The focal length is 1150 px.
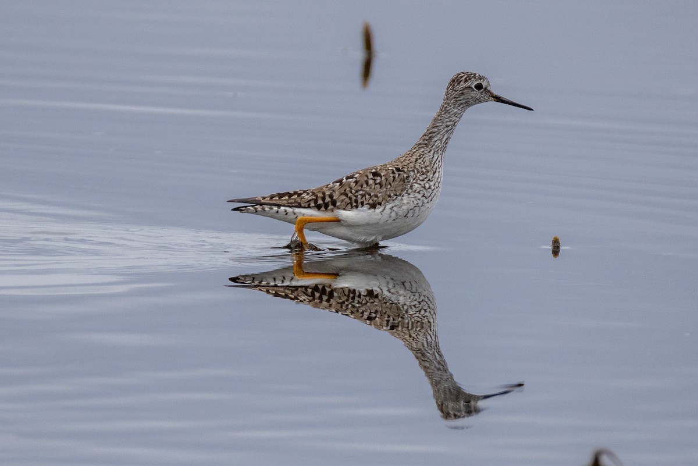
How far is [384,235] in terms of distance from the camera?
37.8 feet

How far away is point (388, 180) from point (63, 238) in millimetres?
3273

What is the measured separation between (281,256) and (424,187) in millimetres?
1616

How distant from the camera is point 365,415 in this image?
23.5 feet

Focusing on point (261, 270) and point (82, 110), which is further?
point (82, 110)

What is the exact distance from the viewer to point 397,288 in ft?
32.7

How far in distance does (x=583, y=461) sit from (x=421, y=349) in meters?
2.09

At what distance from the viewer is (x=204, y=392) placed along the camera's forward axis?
7.37 meters

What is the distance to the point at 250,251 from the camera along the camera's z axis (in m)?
11.3

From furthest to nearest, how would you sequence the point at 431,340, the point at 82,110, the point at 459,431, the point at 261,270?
the point at 82,110 → the point at 261,270 → the point at 431,340 → the point at 459,431

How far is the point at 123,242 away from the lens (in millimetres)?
11211

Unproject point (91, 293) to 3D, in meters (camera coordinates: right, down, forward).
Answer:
(-2.13, 0.50, 9.47)

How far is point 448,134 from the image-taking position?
12375 millimetres

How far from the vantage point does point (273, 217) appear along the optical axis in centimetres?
1155

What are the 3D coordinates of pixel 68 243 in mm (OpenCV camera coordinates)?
(-2732, 102, 11148)

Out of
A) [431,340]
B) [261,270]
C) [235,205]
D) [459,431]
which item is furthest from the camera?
[235,205]

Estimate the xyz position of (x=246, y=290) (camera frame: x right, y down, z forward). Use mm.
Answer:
(-875, 491, 9766)

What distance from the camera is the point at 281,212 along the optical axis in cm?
1132

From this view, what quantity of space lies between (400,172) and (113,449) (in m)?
5.70

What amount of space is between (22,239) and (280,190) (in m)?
3.36

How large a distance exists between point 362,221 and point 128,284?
2529 mm

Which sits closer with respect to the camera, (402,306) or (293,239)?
(402,306)
